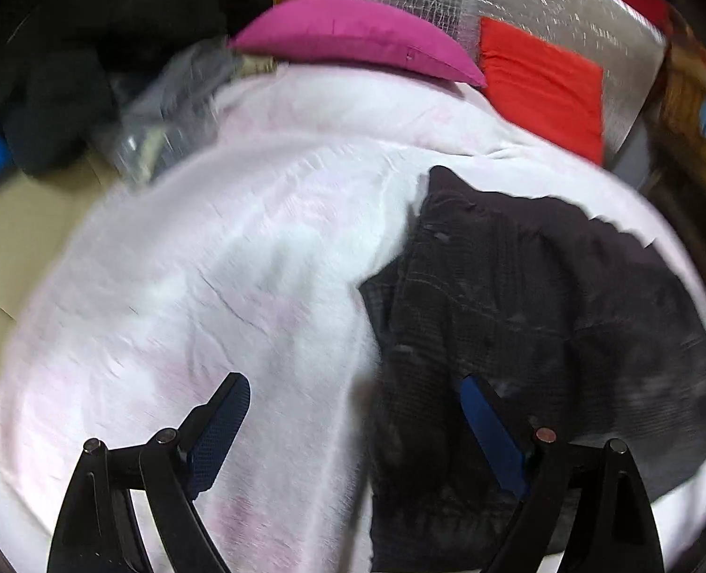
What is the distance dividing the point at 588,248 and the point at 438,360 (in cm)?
18.4

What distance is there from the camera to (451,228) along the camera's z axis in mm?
199

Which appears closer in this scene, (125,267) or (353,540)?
(353,540)

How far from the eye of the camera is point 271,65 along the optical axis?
35.8cm

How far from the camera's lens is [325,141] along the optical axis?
391 millimetres

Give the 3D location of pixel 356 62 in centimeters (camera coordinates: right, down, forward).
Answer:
(0.5, -36.6, 36.3)

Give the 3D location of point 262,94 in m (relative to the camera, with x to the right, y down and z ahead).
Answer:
(-0.148, -0.315, 0.377)

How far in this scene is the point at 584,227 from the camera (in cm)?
20.9

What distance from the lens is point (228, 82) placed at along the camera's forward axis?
354mm

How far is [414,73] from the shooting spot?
376 mm

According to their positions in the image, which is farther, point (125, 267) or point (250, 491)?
point (125, 267)

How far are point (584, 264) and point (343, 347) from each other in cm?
20.6

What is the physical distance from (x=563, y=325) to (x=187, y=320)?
0.275m

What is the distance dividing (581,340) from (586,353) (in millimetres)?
11

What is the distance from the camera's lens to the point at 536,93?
48.5 centimetres

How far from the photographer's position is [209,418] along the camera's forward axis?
74 millimetres
